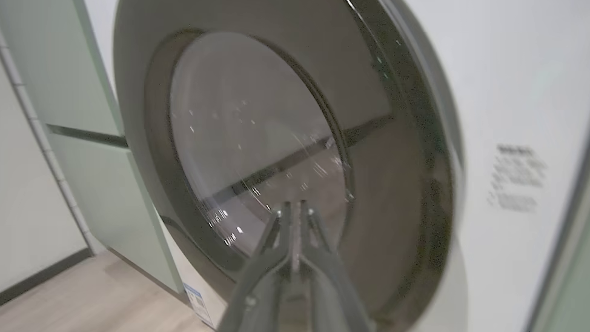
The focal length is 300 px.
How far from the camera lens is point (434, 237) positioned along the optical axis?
0.682 feet

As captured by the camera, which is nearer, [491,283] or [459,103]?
[459,103]

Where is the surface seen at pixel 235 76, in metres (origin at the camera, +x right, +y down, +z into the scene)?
(-0.071, -0.106, 0.352)

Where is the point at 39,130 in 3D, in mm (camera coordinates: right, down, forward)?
(-841, -116, 952)

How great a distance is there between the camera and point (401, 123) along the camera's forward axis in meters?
0.197

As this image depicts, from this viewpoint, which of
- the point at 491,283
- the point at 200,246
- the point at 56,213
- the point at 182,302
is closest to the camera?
the point at 491,283

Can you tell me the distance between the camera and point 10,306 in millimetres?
910

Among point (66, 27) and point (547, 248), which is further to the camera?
point (66, 27)

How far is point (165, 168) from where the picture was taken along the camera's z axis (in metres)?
0.469

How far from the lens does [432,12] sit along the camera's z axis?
190mm

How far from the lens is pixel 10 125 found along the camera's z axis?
2.956 ft

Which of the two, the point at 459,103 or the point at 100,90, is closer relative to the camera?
the point at 459,103

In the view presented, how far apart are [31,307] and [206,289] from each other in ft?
2.457

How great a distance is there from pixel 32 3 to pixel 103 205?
46.3 cm

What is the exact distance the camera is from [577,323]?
0.217 m

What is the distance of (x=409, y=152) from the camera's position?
0.201m

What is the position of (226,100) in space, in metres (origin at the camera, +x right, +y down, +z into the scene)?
(-0.088, -0.083, 0.379)

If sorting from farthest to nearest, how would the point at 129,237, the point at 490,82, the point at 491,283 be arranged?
1. the point at 129,237
2. the point at 491,283
3. the point at 490,82

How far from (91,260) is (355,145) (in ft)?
4.067

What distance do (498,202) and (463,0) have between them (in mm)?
142

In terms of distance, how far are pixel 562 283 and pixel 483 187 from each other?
96 mm

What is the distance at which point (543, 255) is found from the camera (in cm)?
21.3

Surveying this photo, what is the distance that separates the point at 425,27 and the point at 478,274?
20.4 centimetres
